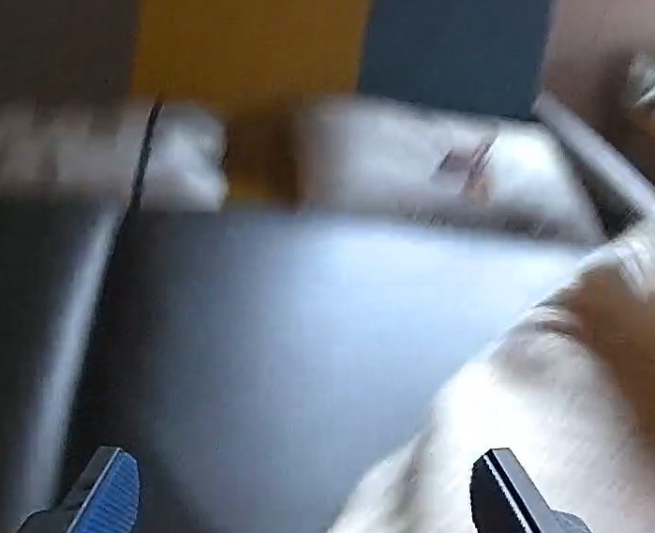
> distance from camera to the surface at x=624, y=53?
Around 54.8 inches.
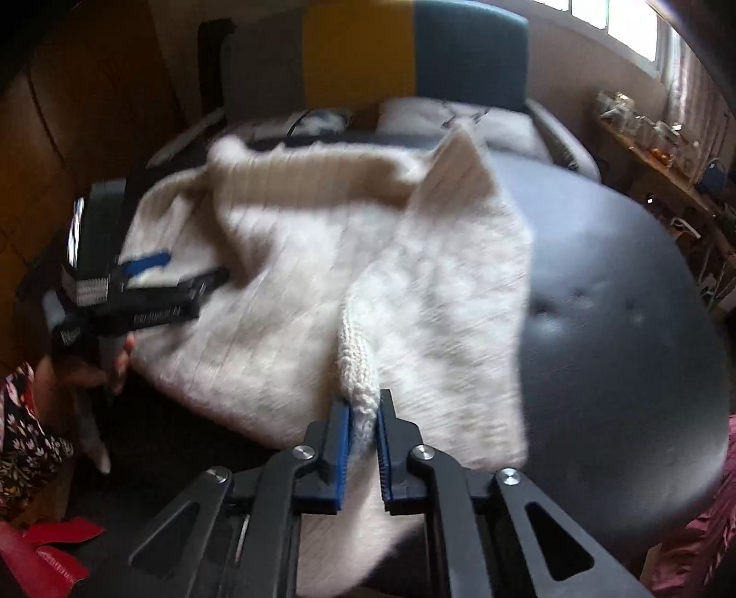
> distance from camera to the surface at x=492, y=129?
Around 22.4 inches.
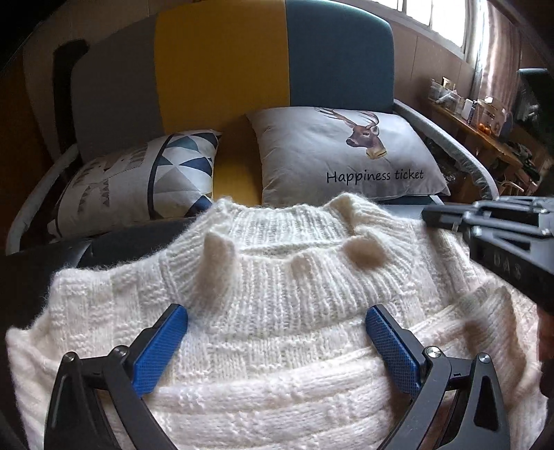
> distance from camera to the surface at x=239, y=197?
Around 18.3 inches.
